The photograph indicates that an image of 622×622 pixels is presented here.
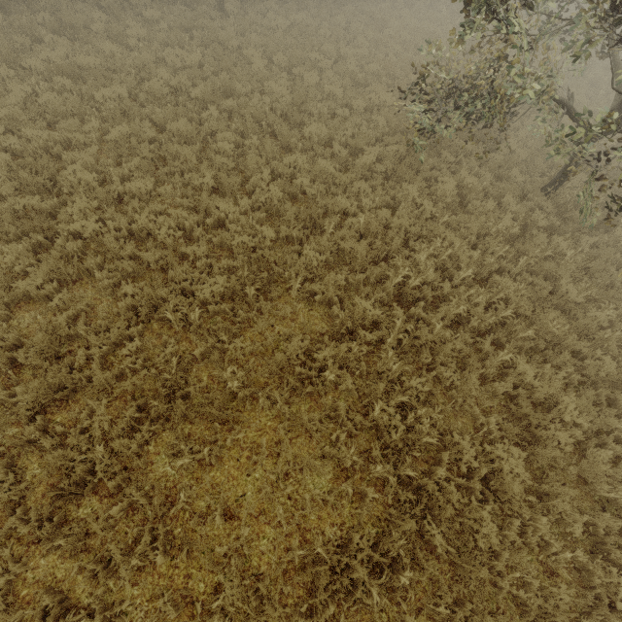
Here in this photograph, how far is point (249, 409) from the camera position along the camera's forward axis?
5.32 m

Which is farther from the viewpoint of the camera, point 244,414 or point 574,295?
point 574,295

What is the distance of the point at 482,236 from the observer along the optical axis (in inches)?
330

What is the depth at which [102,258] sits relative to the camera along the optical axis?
20.5 feet

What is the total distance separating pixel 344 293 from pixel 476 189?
587 cm

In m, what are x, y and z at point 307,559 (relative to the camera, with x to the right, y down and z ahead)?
(-0.05, 3.45, 4.32)

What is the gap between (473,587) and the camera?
163 inches

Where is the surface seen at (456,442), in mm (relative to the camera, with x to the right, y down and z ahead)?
(2540, 2302, 5438)

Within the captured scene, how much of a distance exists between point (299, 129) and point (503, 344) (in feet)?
29.0

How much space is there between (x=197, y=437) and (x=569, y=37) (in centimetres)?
3103

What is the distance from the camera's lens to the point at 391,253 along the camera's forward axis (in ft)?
24.1

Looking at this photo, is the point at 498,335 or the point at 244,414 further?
the point at 498,335

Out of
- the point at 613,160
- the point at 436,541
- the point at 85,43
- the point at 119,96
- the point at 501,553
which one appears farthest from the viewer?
the point at 613,160

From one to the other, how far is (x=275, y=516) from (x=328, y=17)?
2005cm

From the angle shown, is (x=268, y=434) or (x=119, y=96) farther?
(x=119, y=96)

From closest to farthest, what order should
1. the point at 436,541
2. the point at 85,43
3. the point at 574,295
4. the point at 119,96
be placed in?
1. the point at 436,541
2. the point at 574,295
3. the point at 119,96
4. the point at 85,43

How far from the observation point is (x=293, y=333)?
6094 mm

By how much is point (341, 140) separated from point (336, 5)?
453 inches

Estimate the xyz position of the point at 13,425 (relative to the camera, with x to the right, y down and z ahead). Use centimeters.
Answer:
(-452, 173, 472)

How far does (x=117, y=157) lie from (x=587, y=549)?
497 inches

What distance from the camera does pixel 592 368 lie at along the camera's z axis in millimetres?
6492

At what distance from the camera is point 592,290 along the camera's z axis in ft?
23.9

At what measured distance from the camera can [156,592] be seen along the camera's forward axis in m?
4.02
